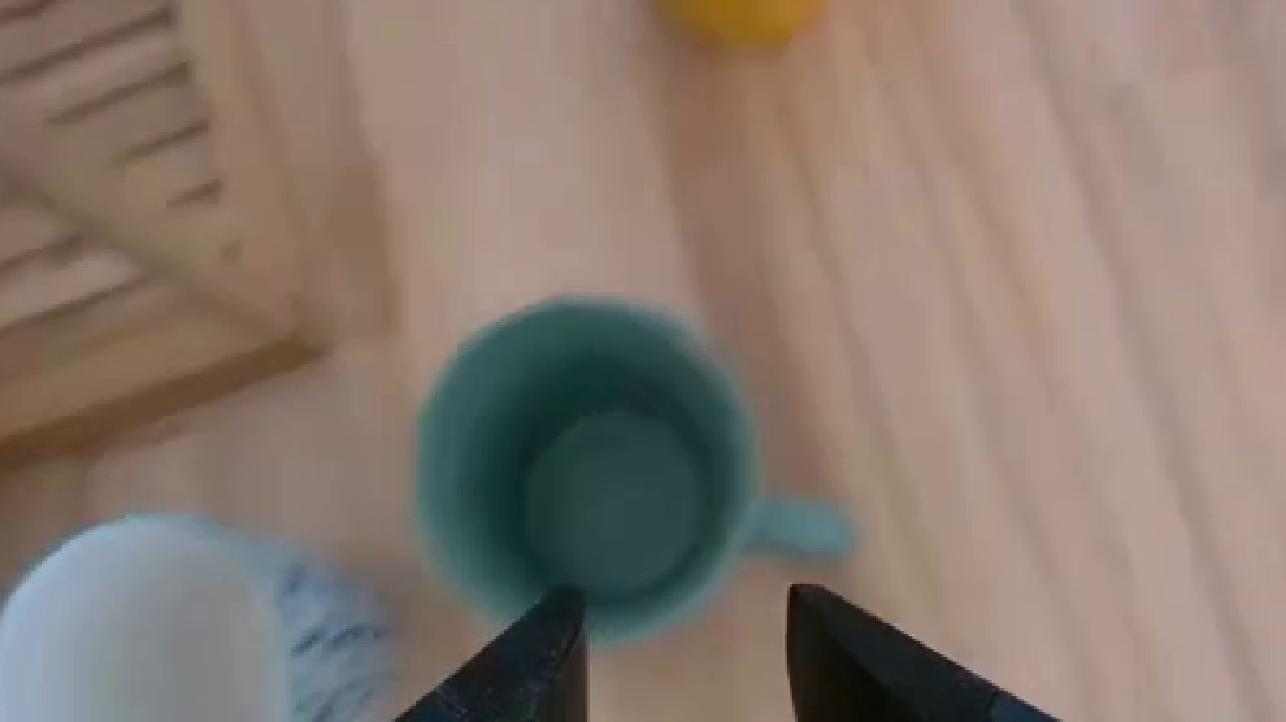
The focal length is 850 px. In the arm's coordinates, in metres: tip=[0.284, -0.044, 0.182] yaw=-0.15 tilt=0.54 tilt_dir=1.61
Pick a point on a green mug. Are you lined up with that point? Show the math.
Green mug: pixel (583, 502)
Going straight down, the gripper lands at: (707, 618)
Gap right in the image ≈ -0.042 m
Gap up in the image ≈ 0.040 m
Image right, in the arm's axes = (cos(yaw), sin(yaw)) = (cos(-0.15), sin(-0.15)) = (0.989, -0.149)
Image up, in the arm's axes = (-sin(yaw), cos(yaw)) = (0.149, 0.989)
Move = gap right × image right + gap up × image up = -0.042 × (0.989, -0.149) + 0.040 × (0.149, 0.989) = (-0.036, 0.046) m
New position = tip + move = (0.284, -0.044) + (-0.036, 0.046) = (0.248, 0.002) m
Length of the move = √((-0.036)² + 0.046²) = 0.058 m
Lined up (within 0.02 m)? 0.058 ≥ 0.02, so no
